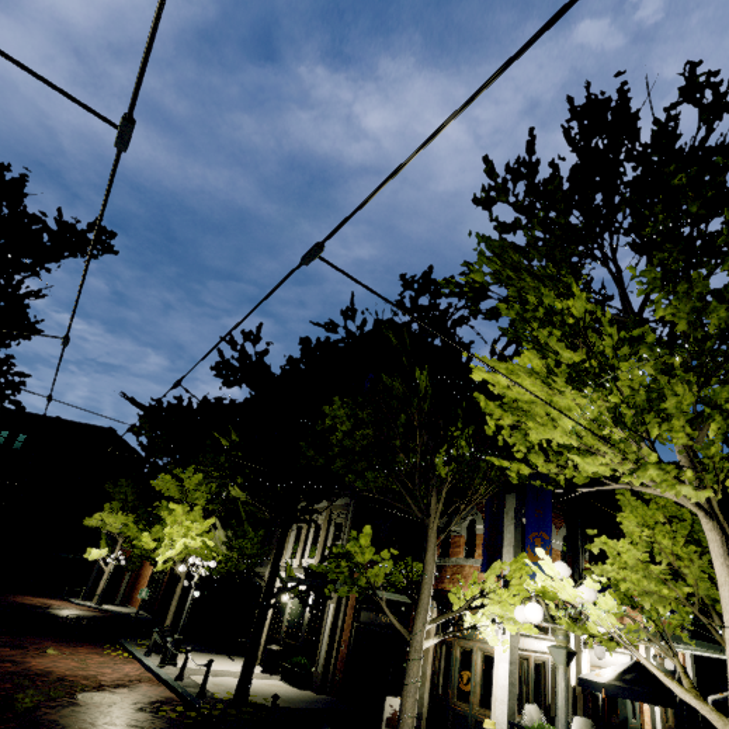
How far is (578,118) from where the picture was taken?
6.07m

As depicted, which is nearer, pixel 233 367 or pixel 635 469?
pixel 635 469

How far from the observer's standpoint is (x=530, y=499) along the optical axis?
11190mm

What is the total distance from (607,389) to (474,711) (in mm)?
9642

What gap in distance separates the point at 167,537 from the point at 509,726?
45.9ft

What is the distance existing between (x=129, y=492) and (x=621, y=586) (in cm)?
3840

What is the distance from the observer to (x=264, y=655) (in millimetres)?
16249

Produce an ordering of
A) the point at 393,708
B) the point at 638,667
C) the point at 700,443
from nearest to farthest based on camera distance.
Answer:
the point at 700,443, the point at 638,667, the point at 393,708

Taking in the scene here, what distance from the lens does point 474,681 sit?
10.4m

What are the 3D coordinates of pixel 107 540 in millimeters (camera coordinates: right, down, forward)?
(-20362, 14117, 36531)

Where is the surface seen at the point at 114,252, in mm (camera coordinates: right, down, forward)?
(-11601, -5159, 22247)

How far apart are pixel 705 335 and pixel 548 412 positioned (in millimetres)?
2014

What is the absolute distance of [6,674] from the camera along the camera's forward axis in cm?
1138

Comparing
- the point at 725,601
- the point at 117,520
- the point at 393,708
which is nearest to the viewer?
the point at 725,601

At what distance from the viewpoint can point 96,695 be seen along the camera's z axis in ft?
35.0

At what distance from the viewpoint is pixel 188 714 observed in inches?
407

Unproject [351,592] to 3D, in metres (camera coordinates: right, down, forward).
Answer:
(-0.24, 4.67, 8.95)

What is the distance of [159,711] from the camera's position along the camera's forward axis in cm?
1026

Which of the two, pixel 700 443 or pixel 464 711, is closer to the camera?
pixel 700 443

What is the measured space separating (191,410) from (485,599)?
15147 mm

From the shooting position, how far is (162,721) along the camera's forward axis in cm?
959

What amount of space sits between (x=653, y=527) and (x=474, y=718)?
24.7 feet
